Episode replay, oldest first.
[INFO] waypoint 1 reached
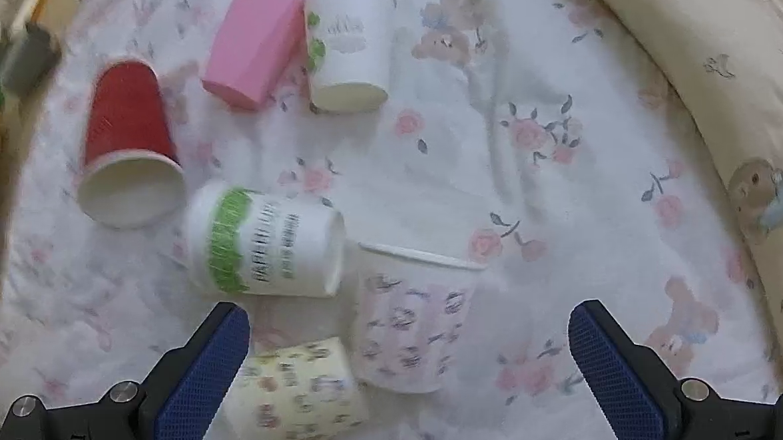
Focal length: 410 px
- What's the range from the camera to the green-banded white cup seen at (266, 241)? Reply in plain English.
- I'd estimate 8 in.
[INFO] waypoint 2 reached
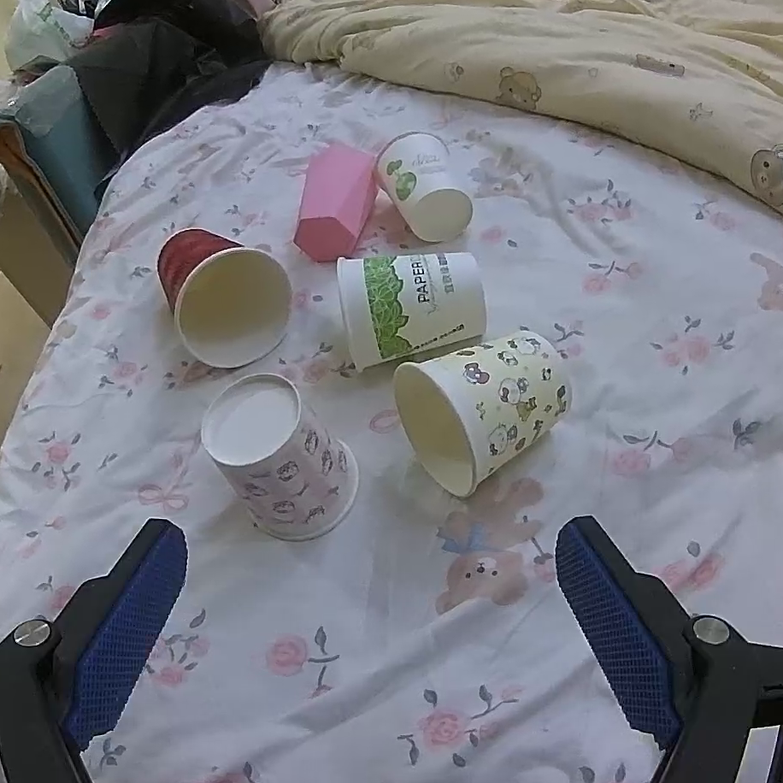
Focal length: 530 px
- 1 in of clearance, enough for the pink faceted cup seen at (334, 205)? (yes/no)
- no
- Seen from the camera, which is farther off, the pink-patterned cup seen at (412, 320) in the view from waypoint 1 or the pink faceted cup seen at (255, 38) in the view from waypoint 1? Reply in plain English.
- The more distant is the pink faceted cup.
